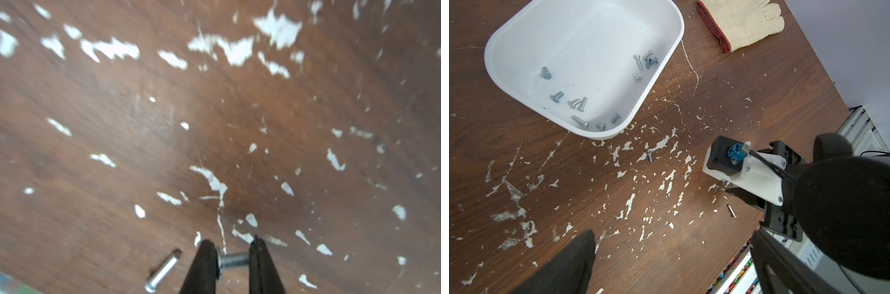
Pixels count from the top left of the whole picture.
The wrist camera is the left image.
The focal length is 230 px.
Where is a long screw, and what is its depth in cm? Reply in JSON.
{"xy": [164, 271], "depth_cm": 11.5}
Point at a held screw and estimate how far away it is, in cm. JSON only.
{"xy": [232, 260], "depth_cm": 11.3}
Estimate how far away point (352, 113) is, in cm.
9.3
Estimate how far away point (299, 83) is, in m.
0.090
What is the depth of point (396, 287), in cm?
11.9
